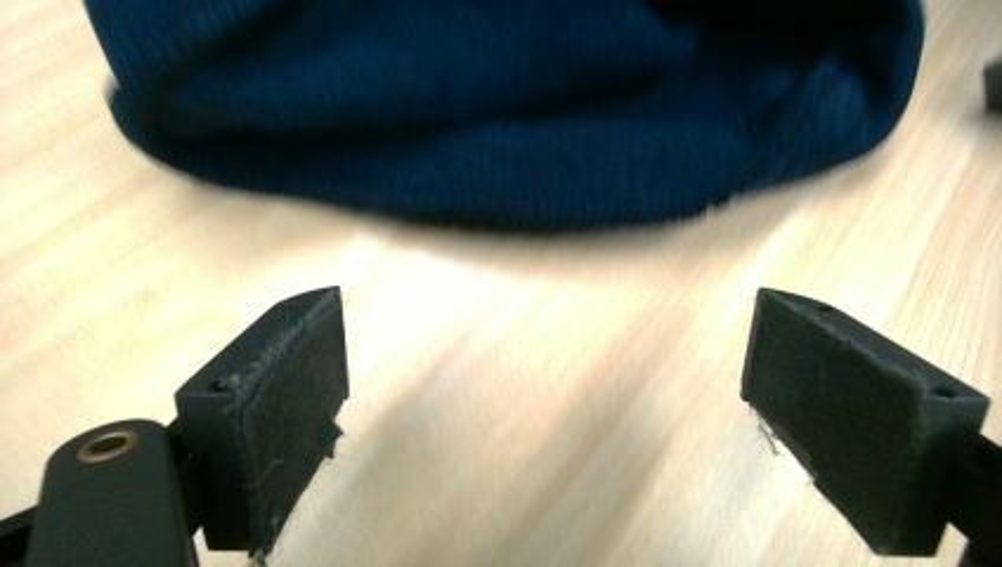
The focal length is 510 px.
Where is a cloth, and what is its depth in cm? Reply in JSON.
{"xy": [509, 107], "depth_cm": 15.0}
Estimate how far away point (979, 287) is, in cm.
14.3
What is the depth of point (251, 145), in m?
0.145
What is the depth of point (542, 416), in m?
0.121
